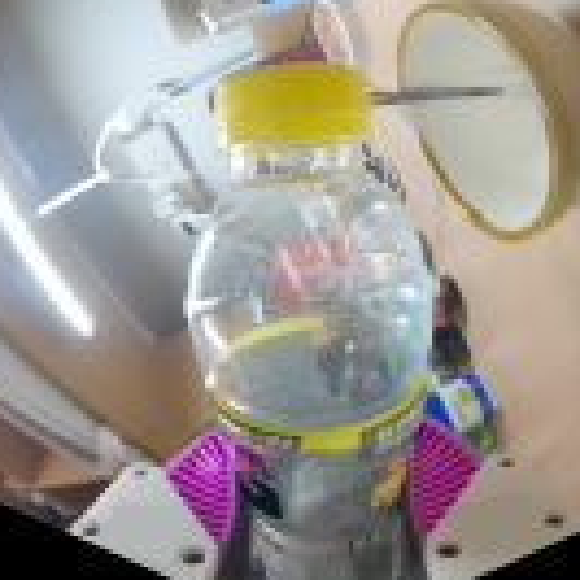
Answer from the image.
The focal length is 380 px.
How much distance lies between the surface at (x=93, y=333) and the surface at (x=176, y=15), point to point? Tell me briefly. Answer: Straight line: 44 centimetres.
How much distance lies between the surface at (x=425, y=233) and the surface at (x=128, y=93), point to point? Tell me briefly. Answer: Straight line: 52 centimetres.
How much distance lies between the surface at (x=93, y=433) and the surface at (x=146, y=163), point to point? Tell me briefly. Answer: Straight line: 45 centimetres.
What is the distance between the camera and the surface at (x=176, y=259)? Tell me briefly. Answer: I'd say 74 centimetres.
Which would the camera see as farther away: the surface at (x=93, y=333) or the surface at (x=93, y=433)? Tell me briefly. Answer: That would be the surface at (x=93, y=333).
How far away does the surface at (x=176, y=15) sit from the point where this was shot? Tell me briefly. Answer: 29 centimetres from the camera.
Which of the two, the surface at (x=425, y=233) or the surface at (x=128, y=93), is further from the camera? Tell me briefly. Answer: The surface at (x=128, y=93) lies farther out.
